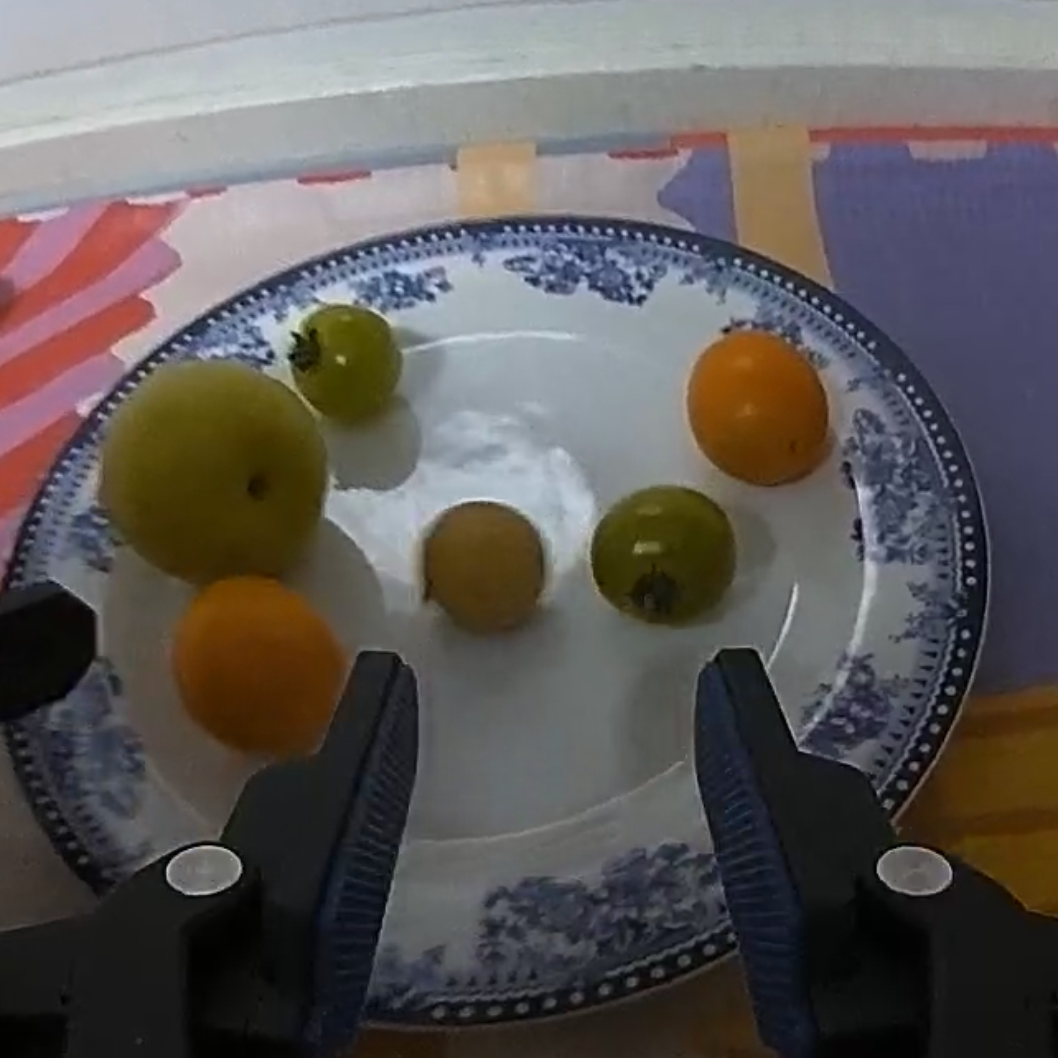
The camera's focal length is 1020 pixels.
### Turn this picture through a full turn: is the green fruit seen at (215,472) then on the left or right of it?
Left

### To move the view from the yellow-green fruit seen at (480,554) over to the green fruit seen at (215,472), should the frame pan left or right?
Left

